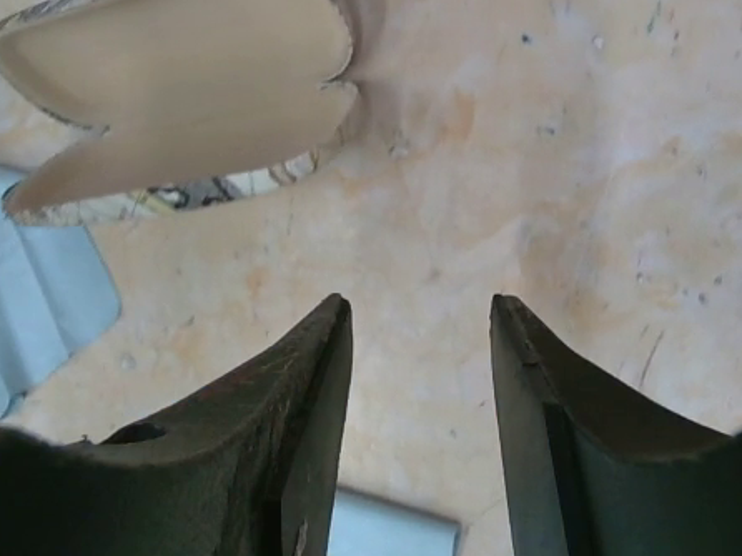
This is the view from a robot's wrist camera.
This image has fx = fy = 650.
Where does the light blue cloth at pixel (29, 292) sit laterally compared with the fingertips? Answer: 20.4 centimetres to the left.
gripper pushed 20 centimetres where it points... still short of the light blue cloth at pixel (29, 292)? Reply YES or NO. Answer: NO.
